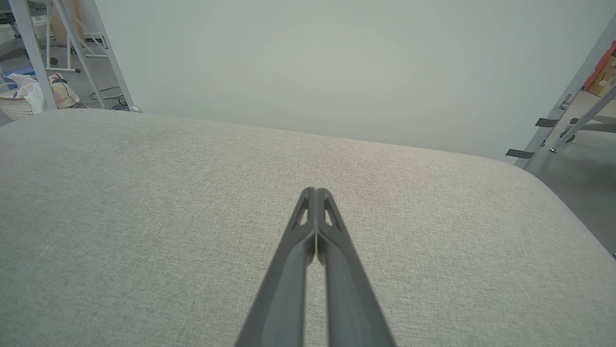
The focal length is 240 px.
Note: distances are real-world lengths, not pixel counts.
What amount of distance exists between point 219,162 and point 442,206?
1.031 feet

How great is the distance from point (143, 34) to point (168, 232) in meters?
0.638

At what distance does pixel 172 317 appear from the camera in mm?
191

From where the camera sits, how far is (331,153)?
397 mm

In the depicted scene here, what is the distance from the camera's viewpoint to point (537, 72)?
0.472m

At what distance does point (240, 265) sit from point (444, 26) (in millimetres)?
560

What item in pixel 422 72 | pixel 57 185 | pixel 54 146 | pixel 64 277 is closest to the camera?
pixel 64 277

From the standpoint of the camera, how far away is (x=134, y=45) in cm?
64.0

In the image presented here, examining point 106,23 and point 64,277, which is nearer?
point 64,277

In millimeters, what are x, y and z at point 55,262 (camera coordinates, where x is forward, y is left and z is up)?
(218, 246, -88)

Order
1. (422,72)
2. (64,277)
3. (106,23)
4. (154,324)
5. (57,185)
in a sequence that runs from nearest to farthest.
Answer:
1. (154,324)
2. (64,277)
3. (57,185)
4. (422,72)
5. (106,23)

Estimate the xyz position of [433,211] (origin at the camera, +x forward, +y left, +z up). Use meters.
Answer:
(0.299, -0.160, -0.050)

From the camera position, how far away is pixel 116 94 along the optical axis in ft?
4.712

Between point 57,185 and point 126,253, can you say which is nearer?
point 126,253

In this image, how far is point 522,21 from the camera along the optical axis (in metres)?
0.427

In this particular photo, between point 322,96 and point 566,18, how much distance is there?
0.495m

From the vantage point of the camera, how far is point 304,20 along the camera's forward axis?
1.678 feet

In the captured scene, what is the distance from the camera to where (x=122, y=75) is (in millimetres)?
715

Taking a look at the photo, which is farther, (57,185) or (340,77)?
(340,77)

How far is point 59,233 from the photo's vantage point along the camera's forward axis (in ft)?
0.790

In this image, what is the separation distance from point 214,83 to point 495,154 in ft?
2.532

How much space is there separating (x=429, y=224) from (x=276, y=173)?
0.677ft

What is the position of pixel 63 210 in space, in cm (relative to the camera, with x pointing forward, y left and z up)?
(26.3, 28.4, -4.5)
